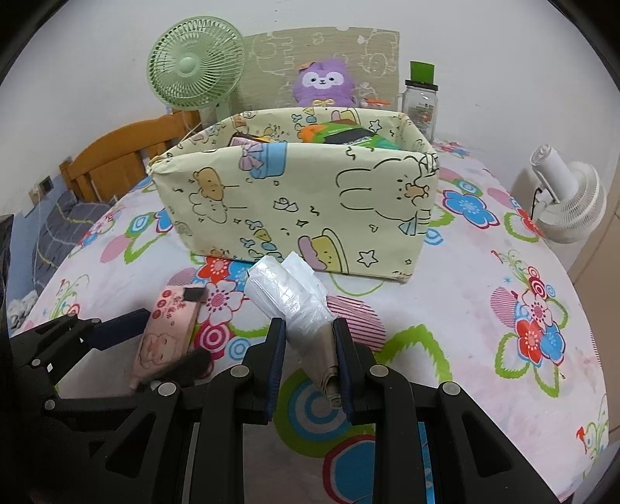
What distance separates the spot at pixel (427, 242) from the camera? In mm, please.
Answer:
~199 millimetres
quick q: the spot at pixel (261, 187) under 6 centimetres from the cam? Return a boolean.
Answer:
false
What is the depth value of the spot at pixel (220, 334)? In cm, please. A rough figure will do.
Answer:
~15 centimetres
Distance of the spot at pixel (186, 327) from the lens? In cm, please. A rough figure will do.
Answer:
~14 centimetres
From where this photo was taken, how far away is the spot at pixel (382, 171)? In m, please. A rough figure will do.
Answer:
~0.11 metres
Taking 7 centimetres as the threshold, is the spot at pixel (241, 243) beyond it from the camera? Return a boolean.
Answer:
true
